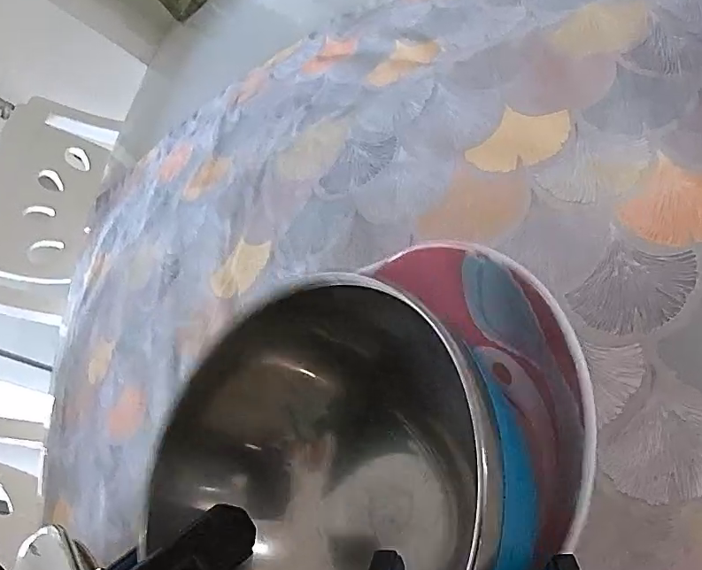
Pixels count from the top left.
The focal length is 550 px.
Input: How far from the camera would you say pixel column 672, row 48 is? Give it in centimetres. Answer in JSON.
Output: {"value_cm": 23.5}
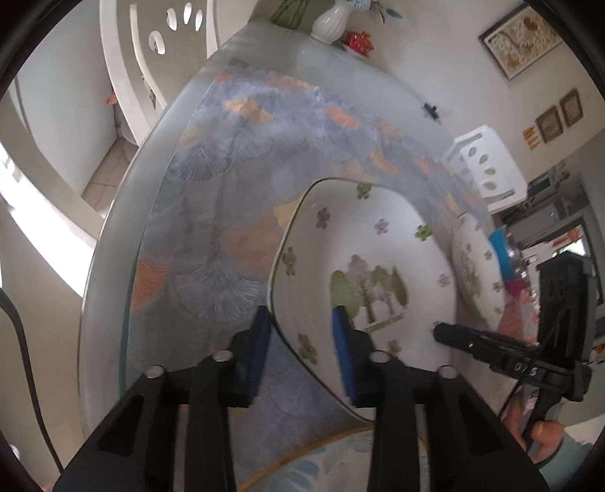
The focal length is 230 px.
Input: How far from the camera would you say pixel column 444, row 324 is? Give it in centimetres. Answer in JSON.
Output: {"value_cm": 17.0}
